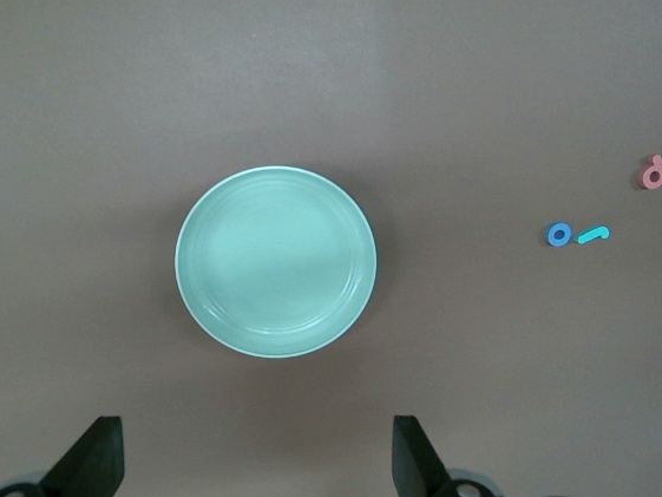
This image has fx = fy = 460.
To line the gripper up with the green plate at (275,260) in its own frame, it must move 2.8 cm up.
